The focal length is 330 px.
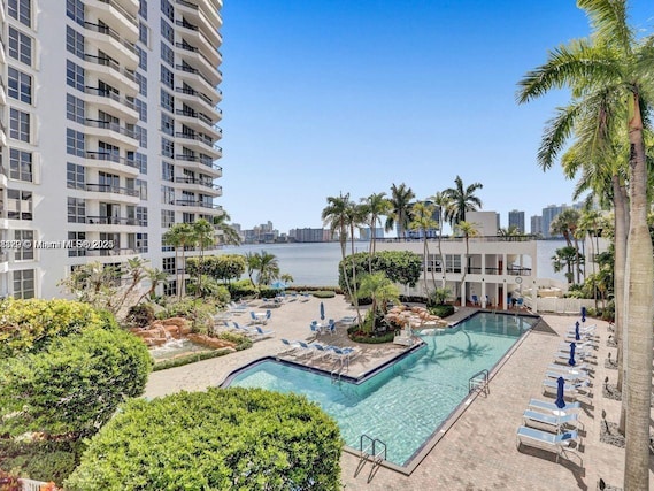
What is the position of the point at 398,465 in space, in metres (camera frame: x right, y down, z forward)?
(2.08, 6.33, 9.57)

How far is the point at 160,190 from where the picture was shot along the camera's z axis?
36.8 meters

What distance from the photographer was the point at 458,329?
25486 millimetres

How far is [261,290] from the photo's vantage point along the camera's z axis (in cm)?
3973

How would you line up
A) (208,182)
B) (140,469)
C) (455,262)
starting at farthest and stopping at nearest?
(208,182) > (455,262) > (140,469)

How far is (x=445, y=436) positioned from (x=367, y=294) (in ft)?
39.2

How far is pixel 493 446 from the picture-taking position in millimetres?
10013

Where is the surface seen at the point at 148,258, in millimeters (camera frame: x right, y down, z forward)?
(-17827, 1281, 34365)

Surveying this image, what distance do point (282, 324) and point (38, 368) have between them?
62.9ft

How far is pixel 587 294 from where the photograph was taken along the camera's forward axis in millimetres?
28878

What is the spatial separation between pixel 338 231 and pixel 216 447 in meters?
20.3

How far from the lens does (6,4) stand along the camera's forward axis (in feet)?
69.7

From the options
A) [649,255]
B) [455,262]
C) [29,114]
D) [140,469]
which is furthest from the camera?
[455,262]

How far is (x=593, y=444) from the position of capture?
1000 cm

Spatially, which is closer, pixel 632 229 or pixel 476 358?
pixel 632 229

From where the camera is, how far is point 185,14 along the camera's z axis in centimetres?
3973

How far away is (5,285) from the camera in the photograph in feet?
69.2

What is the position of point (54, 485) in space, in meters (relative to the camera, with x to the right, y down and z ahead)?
(-5.76, 5.10, 7.33)

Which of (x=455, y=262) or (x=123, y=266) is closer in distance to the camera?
(x=123, y=266)

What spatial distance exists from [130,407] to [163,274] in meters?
22.3

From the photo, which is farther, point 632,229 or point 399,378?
point 399,378

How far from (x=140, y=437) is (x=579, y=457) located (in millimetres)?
11465

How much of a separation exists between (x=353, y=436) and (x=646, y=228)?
10.4 meters
